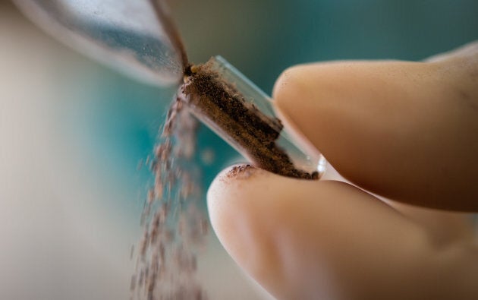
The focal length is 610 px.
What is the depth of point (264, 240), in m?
0.072
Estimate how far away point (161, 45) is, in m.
0.074
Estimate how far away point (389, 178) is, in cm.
7.1
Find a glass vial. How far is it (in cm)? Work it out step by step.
Position in the image: (245, 118)
Edges: (189, 70), (318, 178)
Apparent size = sqrt((318 - 189)^2 + (178 - 70)^2) = 168 px
Physical size: about 2.1 cm
Distance from the camera = focal length * physical size / apparent size = 610 * 2.1 / 168 = 7.6 cm
